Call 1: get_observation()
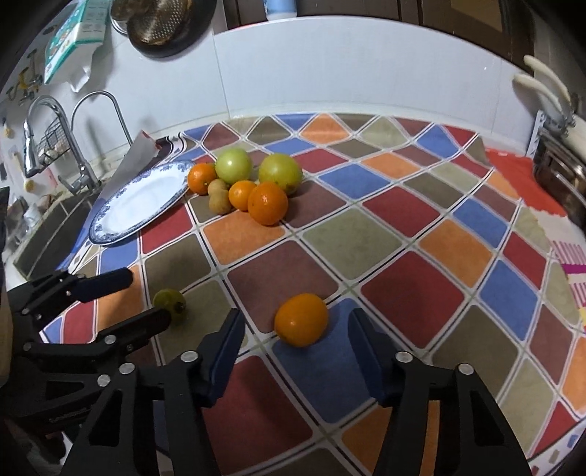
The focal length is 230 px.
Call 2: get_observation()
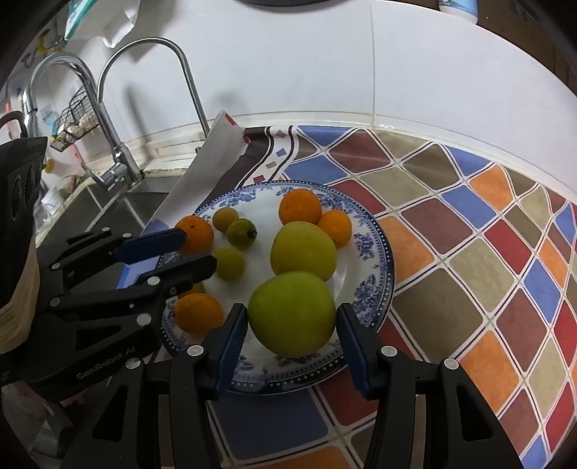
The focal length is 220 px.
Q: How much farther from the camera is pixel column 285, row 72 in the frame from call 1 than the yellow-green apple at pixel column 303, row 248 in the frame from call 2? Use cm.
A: 18.3 cm.
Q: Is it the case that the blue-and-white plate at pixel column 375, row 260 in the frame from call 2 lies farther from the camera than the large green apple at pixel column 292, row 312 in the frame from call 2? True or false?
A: True.
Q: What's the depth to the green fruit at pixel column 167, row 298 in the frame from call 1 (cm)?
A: 14.9 cm.
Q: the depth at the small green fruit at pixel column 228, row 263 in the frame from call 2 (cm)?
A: 17.3 cm.
